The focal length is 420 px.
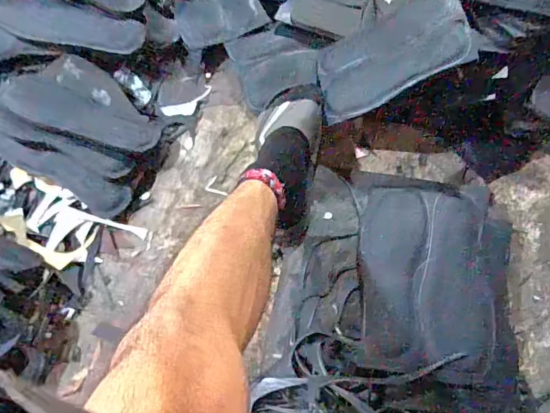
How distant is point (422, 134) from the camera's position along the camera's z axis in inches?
25.75

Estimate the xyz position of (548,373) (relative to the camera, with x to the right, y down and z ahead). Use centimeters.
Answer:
(35.5, 21.6, 51.2)

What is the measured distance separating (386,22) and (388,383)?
0.55m

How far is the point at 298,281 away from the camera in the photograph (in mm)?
602

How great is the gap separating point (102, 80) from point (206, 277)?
0.57 metres

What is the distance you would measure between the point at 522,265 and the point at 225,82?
0.57 metres

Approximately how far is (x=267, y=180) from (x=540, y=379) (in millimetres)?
432

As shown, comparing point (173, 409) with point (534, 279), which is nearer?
point (173, 409)

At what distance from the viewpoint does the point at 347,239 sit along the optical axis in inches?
24.18

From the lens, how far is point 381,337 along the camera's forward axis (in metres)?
0.53

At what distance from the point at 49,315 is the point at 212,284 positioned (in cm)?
44.6

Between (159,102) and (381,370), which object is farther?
(159,102)

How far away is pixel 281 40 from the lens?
2.456ft

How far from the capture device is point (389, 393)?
501 mm

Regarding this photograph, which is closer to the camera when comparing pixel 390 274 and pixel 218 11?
pixel 390 274

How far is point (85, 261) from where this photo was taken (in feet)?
2.30

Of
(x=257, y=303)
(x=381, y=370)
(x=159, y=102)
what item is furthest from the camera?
(x=159, y=102)

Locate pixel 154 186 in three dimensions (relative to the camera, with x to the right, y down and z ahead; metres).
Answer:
(-0.192, -0.032, 0.716)

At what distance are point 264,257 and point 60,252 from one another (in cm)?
43.1

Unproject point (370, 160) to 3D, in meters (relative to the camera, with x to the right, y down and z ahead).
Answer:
(0.158, -0.075, 0.682)

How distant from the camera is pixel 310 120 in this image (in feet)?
2.12

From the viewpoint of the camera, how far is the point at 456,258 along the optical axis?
1.830 feet

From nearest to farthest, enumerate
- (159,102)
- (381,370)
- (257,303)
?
(257,303)
(381,370)
(159,102)
